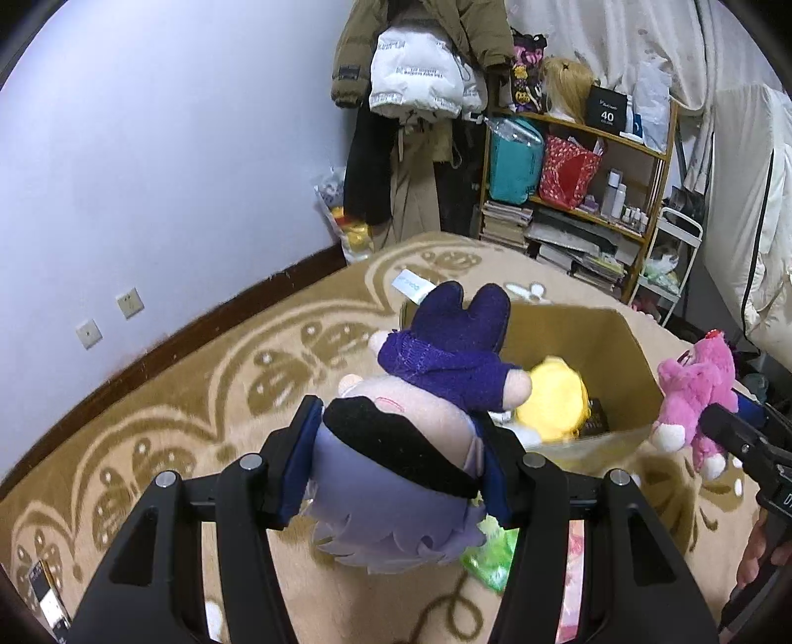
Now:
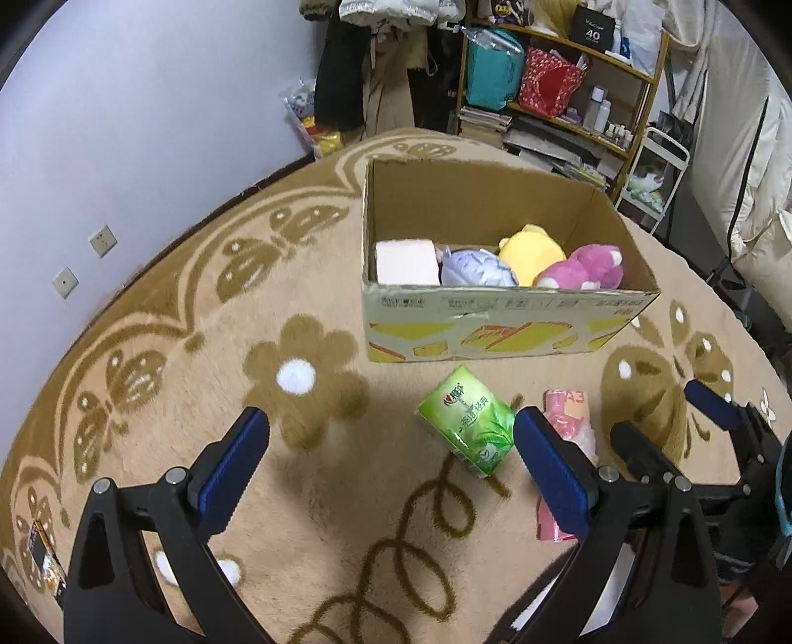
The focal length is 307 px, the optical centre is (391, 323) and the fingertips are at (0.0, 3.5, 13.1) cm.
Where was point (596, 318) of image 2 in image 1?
[607, 449]
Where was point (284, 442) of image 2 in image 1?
[312, 559]
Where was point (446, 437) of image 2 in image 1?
[462, 560]
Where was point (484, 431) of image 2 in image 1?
[497, 557]
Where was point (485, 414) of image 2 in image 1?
[499, 542]
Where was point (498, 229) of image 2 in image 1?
[519, 359]
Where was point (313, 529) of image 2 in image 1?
[333, 630]
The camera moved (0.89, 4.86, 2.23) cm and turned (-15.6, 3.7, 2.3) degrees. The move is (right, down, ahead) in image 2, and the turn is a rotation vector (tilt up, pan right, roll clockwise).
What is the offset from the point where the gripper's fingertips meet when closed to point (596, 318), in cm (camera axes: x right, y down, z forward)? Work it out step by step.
Match in image 1: (607, 449)
Lens distortion: too large to triangulate
Depth by eye ≈ 20.7 cm
Right of the camera ≈ 16.5 cm
Down from the camera ≈ -0.4 cm
Offset = (right, down, depth) - fingertips = (16.5, -0.4, 20.7) - (0.0, 3.5, 13.1) = (16.5, -3.9, 7.6) cm
Would the fingertips close on that exact spot? no
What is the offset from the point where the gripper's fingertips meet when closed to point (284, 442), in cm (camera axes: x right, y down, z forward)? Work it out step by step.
Match in image 1: (312, 559)
Lens distortion: too large to triangulate
Depth by eye ≈ 21.6 cm
Right of the camera ≈ -8.4 cm
Down from the camera ≈ 9.3 cm
Offset = (right, down, depth) - fingertips = (-8.4, 9.3, 21.6) - (0.0, 3.5, 13.1) = (-8.4, 5.8, 8.5) cm
Would the fingertips close on that exact spot? no
